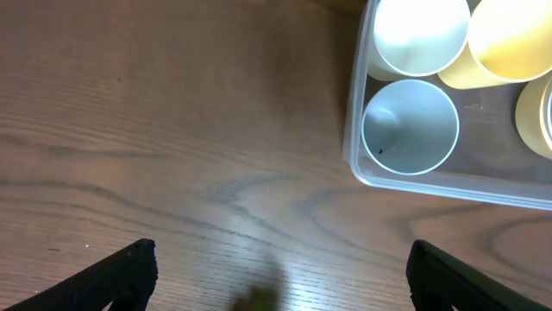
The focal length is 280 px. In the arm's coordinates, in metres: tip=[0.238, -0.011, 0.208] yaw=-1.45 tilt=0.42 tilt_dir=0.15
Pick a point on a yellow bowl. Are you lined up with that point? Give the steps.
Yellow bowl: at (536, 98)
Where the gripper would land: (279, 178)
Offset right in the picture ~ 0.249 m
Offset up in the picture ~ 0.086 m
Picture right, in the arm's axes = (cos(yaw), sin(yaw)) = (cos(-1.45), sin(-1.45)) = (0.121, -0.993)
Picture up, in the arm's axes = (-sin(yaw), cos(yaw)) = (0.993, 0.121)
Move = offset right * picture right + offset up * picture up = 0.249 * (0.121, -0.993) + 0.086 * (0.993, 0.121) = (0.116, -0.237) m
Target = tip + move = (0.238, -0.011) + (0.116, -0.237) = (0.354, -0.248) m
Distance to move = sqrt(0.116**2 + (-0.237)**2) = 0.264 m
Lined up (within 0.02 m)? 0.264 >= 0.02, so no
